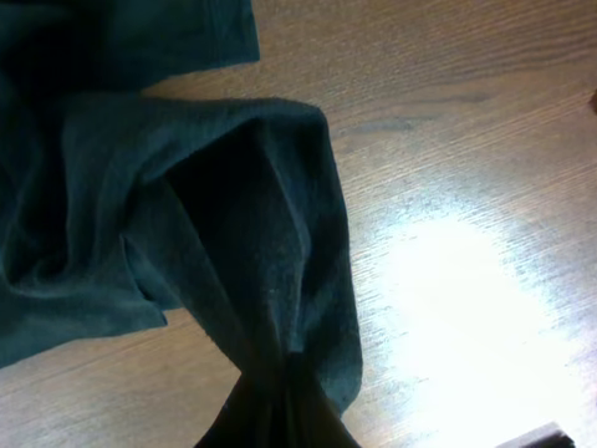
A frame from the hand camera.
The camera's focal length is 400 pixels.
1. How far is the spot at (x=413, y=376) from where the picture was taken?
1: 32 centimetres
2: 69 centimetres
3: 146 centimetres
1: 32 centimetres
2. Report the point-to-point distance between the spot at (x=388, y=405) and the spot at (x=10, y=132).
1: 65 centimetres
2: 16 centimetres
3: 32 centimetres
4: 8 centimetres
3: 32 centimetres
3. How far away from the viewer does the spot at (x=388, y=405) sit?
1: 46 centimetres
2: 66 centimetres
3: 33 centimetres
3: 33 centimetres
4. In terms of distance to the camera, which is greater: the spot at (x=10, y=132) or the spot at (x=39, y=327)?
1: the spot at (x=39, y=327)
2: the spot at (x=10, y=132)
1: the spot at (x=39, y=327)
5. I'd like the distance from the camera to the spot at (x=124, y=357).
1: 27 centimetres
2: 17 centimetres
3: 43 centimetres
1: 27 centimetres
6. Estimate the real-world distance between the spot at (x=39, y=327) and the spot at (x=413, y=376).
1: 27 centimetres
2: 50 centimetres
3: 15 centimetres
1: 27 centimetres
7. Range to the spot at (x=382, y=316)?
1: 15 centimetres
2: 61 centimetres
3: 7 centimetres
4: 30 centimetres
4: 30 centimetres
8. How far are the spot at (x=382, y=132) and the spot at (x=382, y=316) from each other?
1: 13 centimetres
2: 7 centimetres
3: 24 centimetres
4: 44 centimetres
1: 13 centimetres
